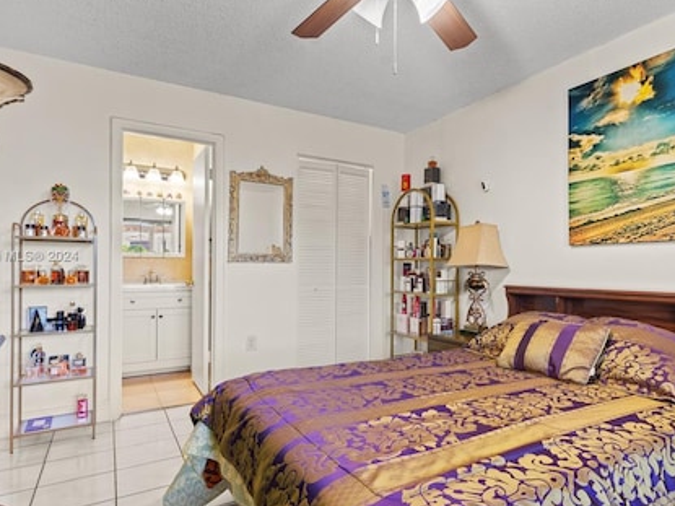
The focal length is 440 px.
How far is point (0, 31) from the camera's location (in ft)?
9.90

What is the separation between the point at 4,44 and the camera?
126 inches

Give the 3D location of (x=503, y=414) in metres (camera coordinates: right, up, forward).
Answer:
(0.62, -0.60, 1.56)

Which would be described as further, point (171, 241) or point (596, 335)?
point (171, 241)

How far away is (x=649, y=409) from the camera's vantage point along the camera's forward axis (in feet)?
5.09

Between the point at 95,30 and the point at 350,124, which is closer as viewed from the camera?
the point at 95,30

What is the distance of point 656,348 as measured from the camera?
6.08 ft

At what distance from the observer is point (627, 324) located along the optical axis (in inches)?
83.8

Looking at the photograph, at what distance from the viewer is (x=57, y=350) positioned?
345 centimetres

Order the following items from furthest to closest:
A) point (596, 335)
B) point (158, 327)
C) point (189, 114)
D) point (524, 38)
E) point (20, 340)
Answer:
point (158, 327) > point (189, 114) > point (20, 340) > point (524, 38) > point (596, 335)

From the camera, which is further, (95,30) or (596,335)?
(95,30)

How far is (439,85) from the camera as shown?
341 cm

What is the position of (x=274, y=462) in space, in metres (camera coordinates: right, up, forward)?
(-0.19, -0.66, 1.40)

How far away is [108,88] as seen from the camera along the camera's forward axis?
11.6 ft

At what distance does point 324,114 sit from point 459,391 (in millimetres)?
3128

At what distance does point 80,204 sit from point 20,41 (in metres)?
1.08

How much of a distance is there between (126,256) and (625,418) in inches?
206

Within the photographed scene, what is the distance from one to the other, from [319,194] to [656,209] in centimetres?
287

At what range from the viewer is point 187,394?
426 cm

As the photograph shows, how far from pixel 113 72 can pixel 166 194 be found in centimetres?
216

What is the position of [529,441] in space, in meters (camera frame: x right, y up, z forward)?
(0.60, -0.59, 1.30)

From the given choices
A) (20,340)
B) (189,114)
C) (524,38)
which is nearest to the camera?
(524,38)

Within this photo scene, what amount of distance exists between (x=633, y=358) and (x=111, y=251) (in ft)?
11.6
